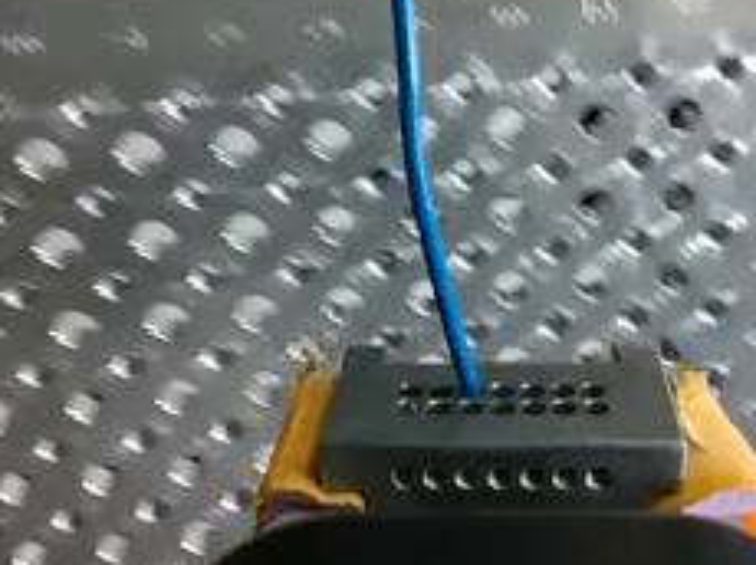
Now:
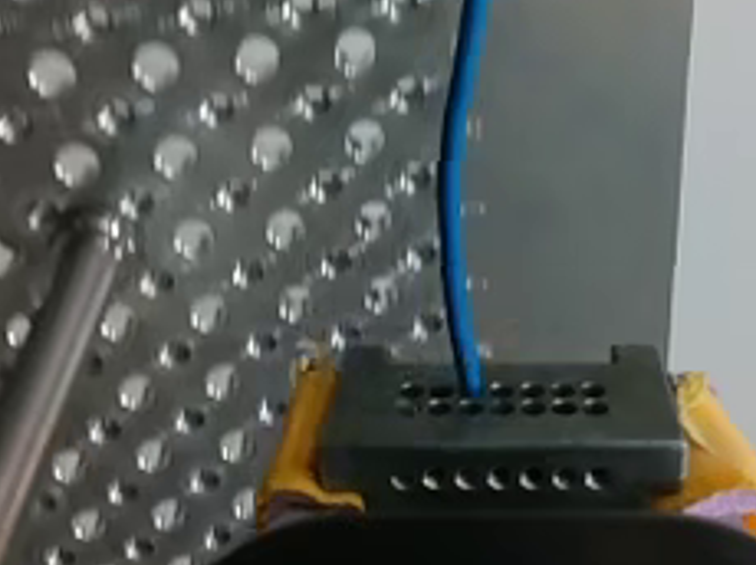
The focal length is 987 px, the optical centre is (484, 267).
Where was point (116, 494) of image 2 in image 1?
out of view
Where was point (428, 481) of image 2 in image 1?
moved
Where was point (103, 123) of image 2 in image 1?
out of view
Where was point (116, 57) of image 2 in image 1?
hidden
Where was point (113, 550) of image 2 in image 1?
out of view
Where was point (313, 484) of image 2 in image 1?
on the gripper
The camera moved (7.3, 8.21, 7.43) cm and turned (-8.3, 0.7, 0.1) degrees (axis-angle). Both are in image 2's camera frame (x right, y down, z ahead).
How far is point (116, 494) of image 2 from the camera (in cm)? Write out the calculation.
Match in image 1: out of view, so can't triangulate
Depth by eye ≈ 25.3 cm
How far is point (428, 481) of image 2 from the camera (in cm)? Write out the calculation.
Match in image 1: it moved, so can't triangulate
Depth by eye ≈ 11.1 cm
